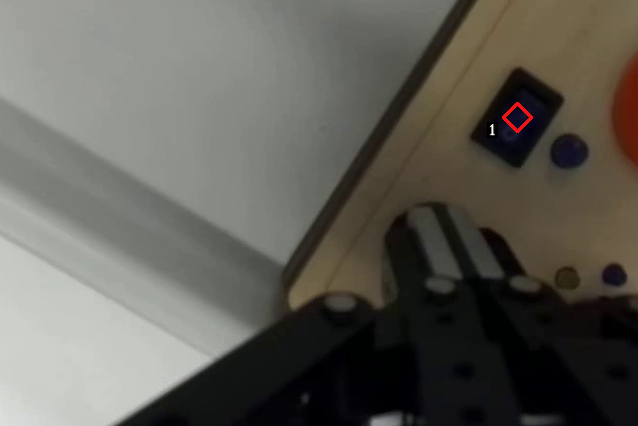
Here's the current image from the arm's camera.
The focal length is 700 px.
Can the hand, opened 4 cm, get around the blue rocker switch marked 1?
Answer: yes
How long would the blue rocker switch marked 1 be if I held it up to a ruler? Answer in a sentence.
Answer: Tip to tip, the blue rocker switch marked 1 measures about 2.1 cm.
